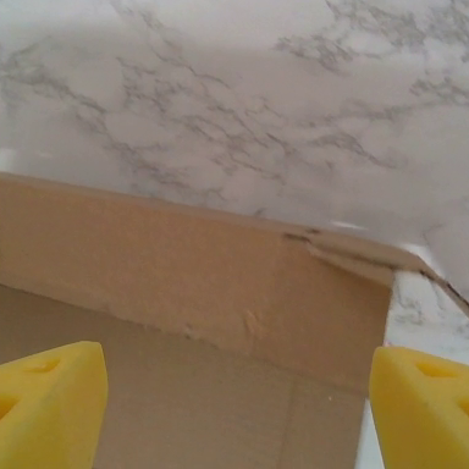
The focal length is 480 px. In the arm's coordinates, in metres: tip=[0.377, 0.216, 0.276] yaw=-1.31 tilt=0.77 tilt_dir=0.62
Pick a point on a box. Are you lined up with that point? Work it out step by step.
Box: at (239, 340)
Going straight down, the gripper lands at: (314, 348)
Gap right in the image ≈ -0.023 m
Gap up in the image ≈ 0.003 m
Image right, in the arm's axes = (cos(yaw), sin(yaw)) = (cos(-1.31), sin(-1.31)) = (0.258, -0.966)
Image up, in the arm's axes = (-sin(yaw), cos(yaw)) = (0.966, 0.258)
Move = gap right · image right + gap up · image up = -0.023 · (0.258, -0.966) + 0.003 · (0.966, 0.258) = (-0.003, 0.023) m
Goal = tip + move = (0.377, 0.216) + (-0.003, 0.023) = (0.374, 0.239) m
Distance to move = √((-0.003)² + 0.023²) = 0.023 m
Lined up (within 0.02 m)? 0.023 ≥ 0.02, so no
